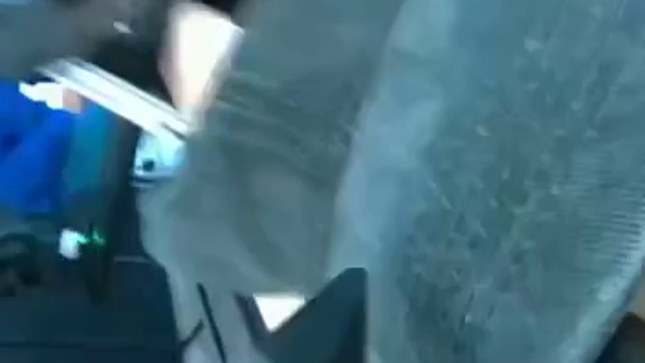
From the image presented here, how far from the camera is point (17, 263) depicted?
0.651m

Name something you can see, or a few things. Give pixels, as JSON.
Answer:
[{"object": "brim", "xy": [556, 147]}]

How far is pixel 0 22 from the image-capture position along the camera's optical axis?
0.649 feet

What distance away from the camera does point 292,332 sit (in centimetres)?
7.9

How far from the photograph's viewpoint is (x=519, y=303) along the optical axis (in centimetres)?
9.1

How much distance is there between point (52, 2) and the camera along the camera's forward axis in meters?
0.195

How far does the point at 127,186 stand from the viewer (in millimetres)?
662

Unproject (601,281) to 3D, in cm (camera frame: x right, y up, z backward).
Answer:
(3.9, -1.4, -7.9)

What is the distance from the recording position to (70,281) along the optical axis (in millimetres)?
678

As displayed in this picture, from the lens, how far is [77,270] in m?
0.677

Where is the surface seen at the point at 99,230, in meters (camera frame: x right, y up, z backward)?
(-0.234, -0.053, -0.670)
